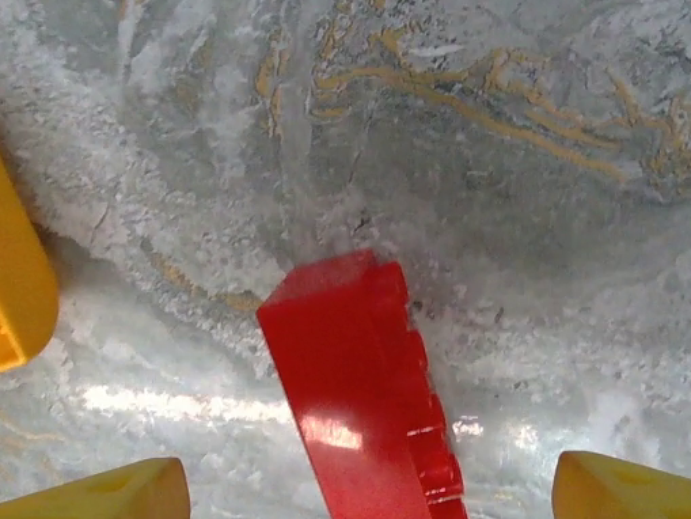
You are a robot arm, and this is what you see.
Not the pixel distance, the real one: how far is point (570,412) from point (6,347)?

125 millimeters.

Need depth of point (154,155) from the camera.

120 millimeters.

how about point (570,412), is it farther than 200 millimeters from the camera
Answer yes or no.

No.

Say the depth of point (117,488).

79 millimeters.

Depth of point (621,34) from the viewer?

103 millimeters.

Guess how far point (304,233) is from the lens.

120 millimeters.

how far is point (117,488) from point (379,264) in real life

65 millimeters.

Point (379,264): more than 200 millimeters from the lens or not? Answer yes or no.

No.

